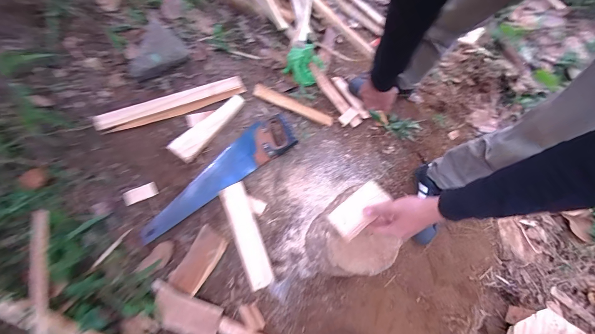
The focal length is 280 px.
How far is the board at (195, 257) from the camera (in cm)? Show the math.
Edge pixels: (218, 232), (179, 290)
True size: about 19.3 cm
Size in pixels = sqrt((218 - 179)^2 + (290 - 232)^2) = 70 px
Distance = focal length * true size / size in pixels = 280 * 19.3 / 70 = 77.2 cm
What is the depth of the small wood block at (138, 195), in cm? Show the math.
Edge pixels: (123, 200), (157, 187)
True size: about 9.8 cm
Size in pixels = sqrt((157 - 123)^2 + (200 - 187)^2) = 36 px
Distance = focal length * true size / size in pixels = 280 * 9.8 / 36 = 76.2 cm
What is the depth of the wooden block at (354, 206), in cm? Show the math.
Edge pixels: (336, 230), (382, 188)
True size: about 12.6 cm
Size in pixels = sqrt((382 - 336)^2 + (230 - 188)^2) = 62 px
Distance = focal length * true size / size in pixels = 280 * 12.6 / 62 = 56.9 cm
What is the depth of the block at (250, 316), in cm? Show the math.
Edge pixels: (244, 304), (258, 331)
True size: about 8.3 cm
Size in pixels = sqrt((258 - 244)^2 + (331 - 304)^2) = 30 px
Distance = focal length * true size / size in pixels = 280 * 8.3 / 30 = 77.5 cm
